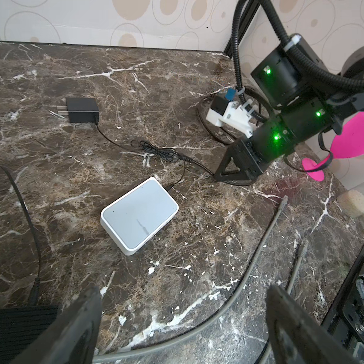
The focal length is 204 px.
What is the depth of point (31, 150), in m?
0.307
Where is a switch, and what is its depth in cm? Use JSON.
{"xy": [139, 214], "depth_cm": 29.8}
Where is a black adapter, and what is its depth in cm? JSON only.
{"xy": [81, 108], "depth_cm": 34.9}
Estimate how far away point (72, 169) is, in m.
0.317
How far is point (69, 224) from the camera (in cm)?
27.7
